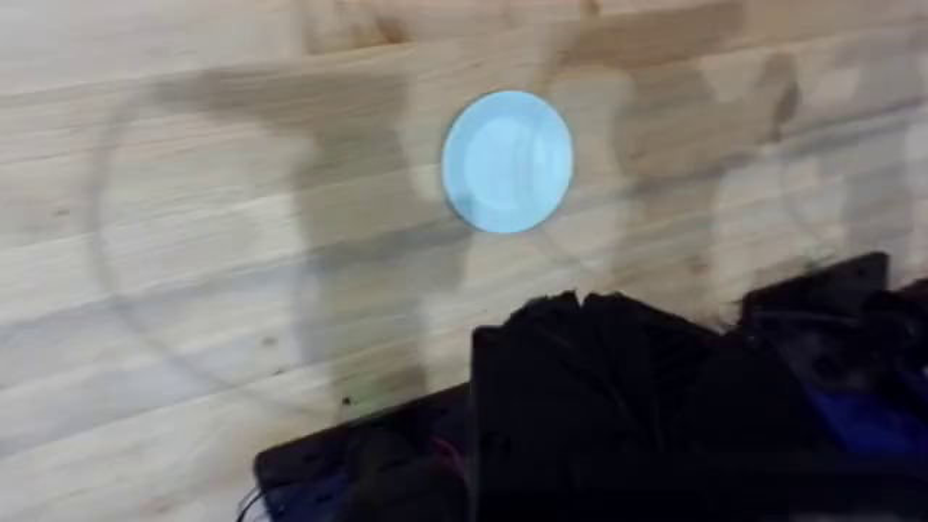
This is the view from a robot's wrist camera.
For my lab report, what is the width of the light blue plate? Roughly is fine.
~11 cm
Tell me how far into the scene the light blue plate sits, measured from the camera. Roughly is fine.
~44 cm
